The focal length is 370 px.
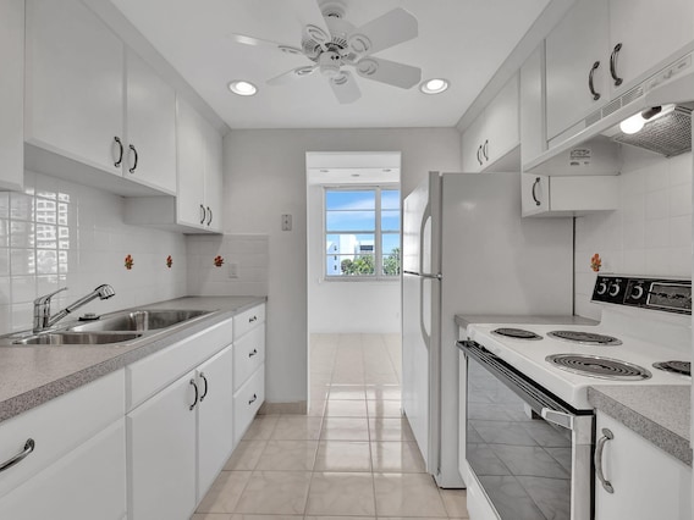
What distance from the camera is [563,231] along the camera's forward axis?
188 centimetres

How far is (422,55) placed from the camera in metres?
1.87

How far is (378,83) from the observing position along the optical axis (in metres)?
2.15

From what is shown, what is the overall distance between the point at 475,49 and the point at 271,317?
7.23 ft

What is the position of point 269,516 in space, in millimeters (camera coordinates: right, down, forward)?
(-353, 1173, 1693)

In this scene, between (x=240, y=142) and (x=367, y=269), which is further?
(x=367, y=269)

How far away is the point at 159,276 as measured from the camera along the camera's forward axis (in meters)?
2.49

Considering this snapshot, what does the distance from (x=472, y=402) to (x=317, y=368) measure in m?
2.75

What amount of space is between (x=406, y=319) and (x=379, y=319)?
3.45 m

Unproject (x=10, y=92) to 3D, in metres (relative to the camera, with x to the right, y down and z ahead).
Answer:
(-0.97, -0.48, 1.07)

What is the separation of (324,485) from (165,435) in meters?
0.96

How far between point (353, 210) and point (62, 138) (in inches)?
200

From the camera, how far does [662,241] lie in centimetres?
137

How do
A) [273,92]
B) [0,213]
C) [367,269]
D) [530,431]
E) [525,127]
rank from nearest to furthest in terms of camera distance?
[530,431] → [0,213] → [525,127] → [273,92] → [367,269]

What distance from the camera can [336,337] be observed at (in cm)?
576

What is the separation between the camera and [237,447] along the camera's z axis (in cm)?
234

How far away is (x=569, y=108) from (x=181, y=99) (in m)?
2.04

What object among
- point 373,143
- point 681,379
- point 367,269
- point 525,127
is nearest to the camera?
point 681,379

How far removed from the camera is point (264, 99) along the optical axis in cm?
237

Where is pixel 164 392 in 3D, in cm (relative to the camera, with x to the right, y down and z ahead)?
(-66, 48, 134)

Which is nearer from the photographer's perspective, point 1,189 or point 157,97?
point 1,189

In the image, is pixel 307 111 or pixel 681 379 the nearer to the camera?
pixel 681 379

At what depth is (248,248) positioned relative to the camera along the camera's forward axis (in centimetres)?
291
